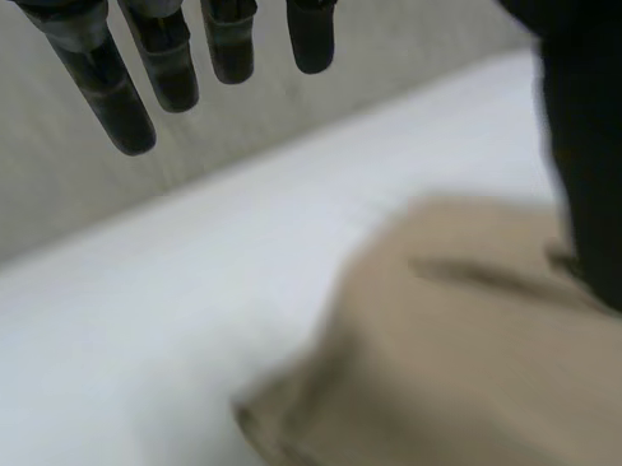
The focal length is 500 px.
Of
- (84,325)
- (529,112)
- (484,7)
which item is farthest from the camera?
(484,7)

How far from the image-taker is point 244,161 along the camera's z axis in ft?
2.380

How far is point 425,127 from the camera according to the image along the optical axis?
648mm

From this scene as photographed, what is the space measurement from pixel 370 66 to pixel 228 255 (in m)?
0.445

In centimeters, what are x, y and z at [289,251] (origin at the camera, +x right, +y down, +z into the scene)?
(-1.9, 1.7, 45.7)

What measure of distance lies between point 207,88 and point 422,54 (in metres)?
0.367

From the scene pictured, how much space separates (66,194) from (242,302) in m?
0.342

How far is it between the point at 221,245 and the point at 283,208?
0.268 ft

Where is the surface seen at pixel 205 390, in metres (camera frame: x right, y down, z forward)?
(-0.072, 0.108, 0.339)

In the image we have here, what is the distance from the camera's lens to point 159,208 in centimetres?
65.2

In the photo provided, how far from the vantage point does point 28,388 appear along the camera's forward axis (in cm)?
38.7

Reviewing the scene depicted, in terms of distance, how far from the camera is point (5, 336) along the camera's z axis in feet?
1.530

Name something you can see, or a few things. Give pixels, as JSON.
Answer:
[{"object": "shorts", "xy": [491, 423]}]

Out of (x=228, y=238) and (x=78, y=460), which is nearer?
(x=78, y=460)

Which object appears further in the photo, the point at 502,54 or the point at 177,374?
the point at 502,54

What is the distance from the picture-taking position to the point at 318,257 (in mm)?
437

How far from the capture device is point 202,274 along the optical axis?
46.4cm

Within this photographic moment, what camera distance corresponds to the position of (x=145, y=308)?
0.437 metres
